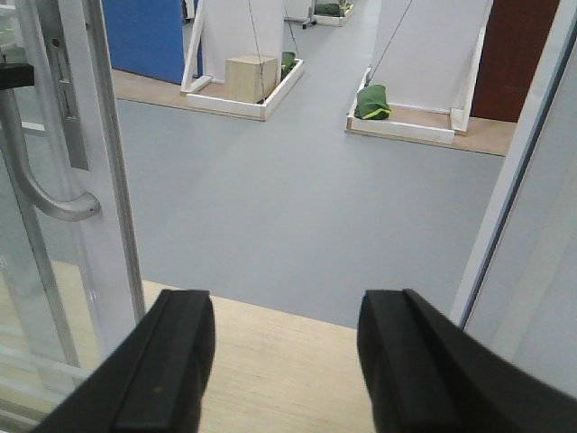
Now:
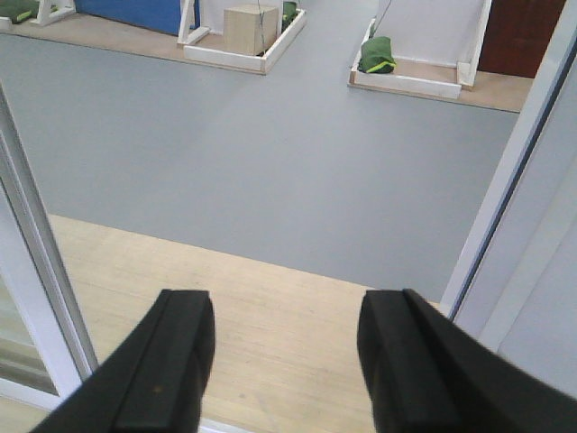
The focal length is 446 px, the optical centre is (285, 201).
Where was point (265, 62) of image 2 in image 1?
[265, 109]
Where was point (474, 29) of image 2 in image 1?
[466, 78]
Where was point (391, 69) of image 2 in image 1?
[386, 115]
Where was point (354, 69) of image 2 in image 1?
[351, 116]
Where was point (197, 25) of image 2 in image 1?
[200, 74]
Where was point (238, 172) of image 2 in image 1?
[237, 216]
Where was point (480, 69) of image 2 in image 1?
[472, 115]
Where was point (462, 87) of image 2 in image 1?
[456, 132]
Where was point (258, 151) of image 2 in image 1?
[257, 195]
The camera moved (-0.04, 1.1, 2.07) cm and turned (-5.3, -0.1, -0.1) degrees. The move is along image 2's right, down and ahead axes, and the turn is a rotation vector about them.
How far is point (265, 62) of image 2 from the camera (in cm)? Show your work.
Match in image 1: (265, 109)
Lens distortion: small
With the camera's turn undone = (265, 109) rotated by (5.3, 0.1, 0.1) degrees = (266, 65)
Shift in y = 65 - 62 = 3 px, too small to triangulate
Depth ~ 264.2 cm
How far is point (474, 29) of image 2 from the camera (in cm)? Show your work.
Match in image 1: (466, 78)
Lens distortion: small
With the camera's turn undone = (466, 78) rotated by (5.3, 0.1, 0.1) degrees = (473, 33)
Shift in y = 33 - 29 = 4 px, too small to triangulate
Depth ~ 273.5 cm
